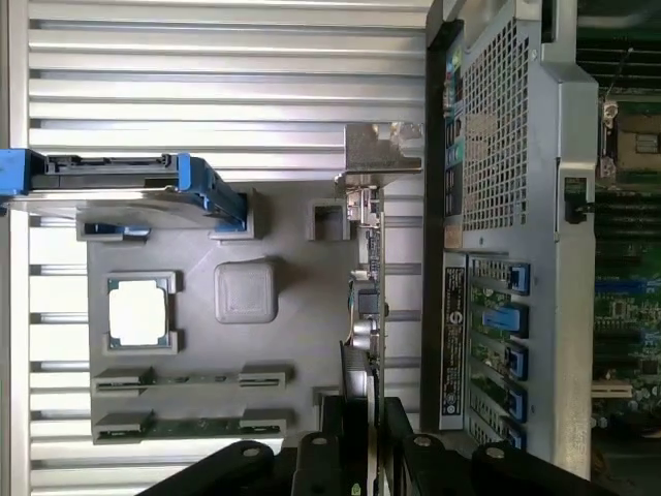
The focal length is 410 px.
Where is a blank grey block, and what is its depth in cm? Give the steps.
Position in the image: (246, 291)
Edge pixels: (214, 294), (276, 290)
Apparent size = sqrt((276 - 214)^2 + (294 - 290)^2) = 62 px
True size ≈ 3.0 cm
Depth = focal length * true size / apparent size = 410 * 3.0 / 62 = 19.8 cm
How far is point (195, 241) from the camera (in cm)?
33.1
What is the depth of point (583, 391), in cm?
17.0
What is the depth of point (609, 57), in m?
0.323
